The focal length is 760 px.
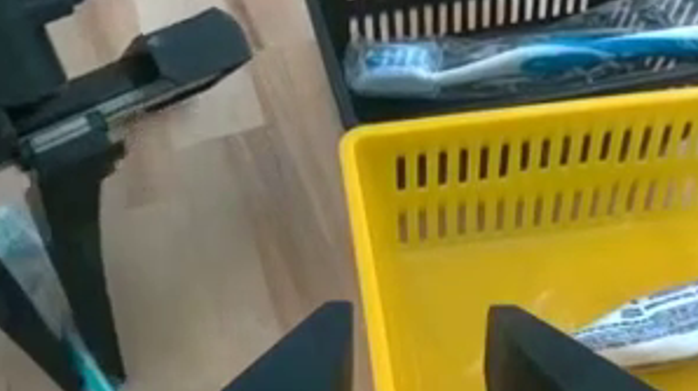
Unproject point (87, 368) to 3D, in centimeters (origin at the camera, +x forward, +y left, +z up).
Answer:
(24.4, 8.3, -5.5)

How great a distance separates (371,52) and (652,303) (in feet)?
0.488

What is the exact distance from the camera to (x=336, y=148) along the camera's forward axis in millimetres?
316

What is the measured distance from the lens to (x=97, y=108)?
0.747ft

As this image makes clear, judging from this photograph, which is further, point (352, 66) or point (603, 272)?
point (352, 66)

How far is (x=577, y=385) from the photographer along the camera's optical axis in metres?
0.077

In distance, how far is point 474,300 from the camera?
26.1 centimetres

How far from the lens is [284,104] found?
334 millimetres

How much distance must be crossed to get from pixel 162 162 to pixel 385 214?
0.349ft

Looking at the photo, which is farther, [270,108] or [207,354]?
[270,108]

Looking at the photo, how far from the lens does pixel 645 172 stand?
0.872 feet

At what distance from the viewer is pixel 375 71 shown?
30.5 cm

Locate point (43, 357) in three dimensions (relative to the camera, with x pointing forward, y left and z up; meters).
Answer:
(0.237, 0.095, -0.050)

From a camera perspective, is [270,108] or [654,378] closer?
[654,378]

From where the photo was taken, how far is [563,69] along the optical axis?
291 mm

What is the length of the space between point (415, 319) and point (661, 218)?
101 millimetres

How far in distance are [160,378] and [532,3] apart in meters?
0.230

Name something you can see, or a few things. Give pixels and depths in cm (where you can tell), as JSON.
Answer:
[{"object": "tube", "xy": [685, 314], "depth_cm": 23.1}, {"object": "toothbrush", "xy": [556, 55], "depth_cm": 29.0}, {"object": "yellow basket", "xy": [675, 268]}]
